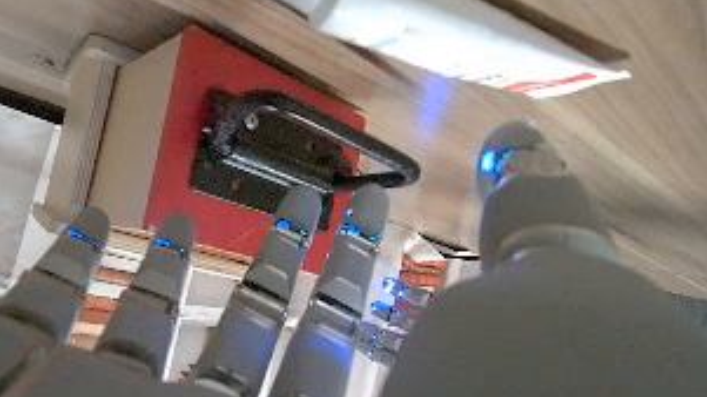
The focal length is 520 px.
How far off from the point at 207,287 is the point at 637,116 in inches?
24.08

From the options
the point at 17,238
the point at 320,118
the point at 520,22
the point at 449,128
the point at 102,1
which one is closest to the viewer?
the point at 520,22

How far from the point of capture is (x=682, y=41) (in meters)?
0.17

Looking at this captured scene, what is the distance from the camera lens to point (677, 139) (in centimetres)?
24.1

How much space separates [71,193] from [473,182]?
0.29m

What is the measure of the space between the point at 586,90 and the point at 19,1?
276 mm

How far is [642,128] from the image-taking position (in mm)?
237

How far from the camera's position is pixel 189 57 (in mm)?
234

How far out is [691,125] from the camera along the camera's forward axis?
223 mm

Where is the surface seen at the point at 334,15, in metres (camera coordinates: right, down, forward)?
(-0.006, -0.045, 0.145)

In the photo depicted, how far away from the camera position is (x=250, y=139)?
0.793 ft

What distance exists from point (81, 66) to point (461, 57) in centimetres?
26.8

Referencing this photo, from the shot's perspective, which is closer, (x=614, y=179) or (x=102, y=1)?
(x=102, y=1)

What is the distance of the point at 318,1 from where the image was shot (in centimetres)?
14.5

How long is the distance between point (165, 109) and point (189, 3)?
0.04 meters

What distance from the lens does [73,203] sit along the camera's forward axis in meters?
0.29

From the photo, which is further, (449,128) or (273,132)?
(449,128)

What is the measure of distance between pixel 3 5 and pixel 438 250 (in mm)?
839

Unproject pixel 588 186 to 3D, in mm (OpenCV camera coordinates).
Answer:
(142, -4, 346)

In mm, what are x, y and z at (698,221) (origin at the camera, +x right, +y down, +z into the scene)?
(217, 17, 365)

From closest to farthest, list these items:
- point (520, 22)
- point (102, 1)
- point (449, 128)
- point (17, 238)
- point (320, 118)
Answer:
1. point (520, 22)
2. point (320, 118)
3. point (102, 1)
4. point (449, 128)
5. point (17, 238)

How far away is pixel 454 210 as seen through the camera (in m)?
0.58
